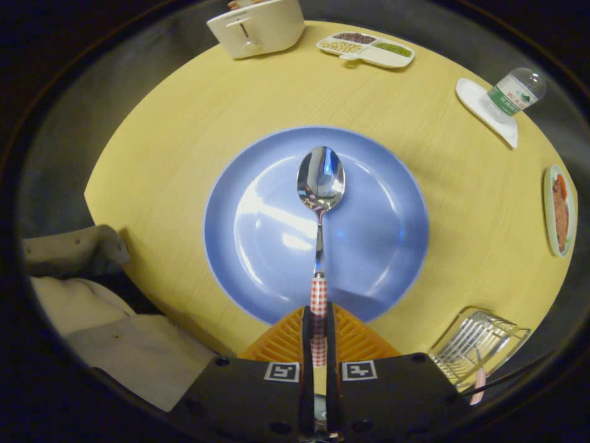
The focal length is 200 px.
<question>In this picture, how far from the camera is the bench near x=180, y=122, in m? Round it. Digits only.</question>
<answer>0.24</answer>
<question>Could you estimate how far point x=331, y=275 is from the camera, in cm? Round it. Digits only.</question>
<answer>18</answer>
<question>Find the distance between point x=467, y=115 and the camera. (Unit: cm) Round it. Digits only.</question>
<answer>17</answer>
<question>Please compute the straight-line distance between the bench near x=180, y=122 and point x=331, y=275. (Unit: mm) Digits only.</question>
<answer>329</answer>
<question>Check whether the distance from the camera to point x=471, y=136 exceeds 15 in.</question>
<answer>no</answer>
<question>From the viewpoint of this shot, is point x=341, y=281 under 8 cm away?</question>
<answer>no</answer>
